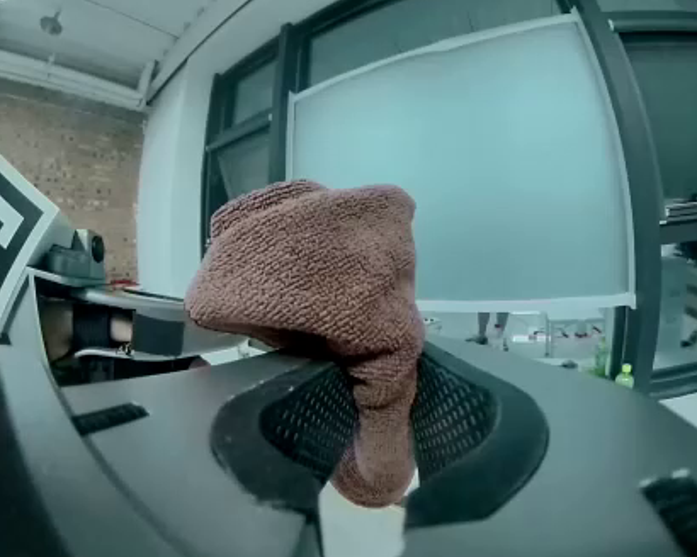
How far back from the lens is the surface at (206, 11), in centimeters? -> ~111.6 centimeters
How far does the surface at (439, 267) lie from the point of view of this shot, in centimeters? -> ~104.5 centimeters
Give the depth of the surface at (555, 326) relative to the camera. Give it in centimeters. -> ~120.3 centimeters
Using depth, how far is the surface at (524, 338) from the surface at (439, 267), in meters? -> ~0.766 meters
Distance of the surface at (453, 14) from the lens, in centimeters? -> ~76.4 centimeters
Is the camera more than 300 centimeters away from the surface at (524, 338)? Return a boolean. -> False
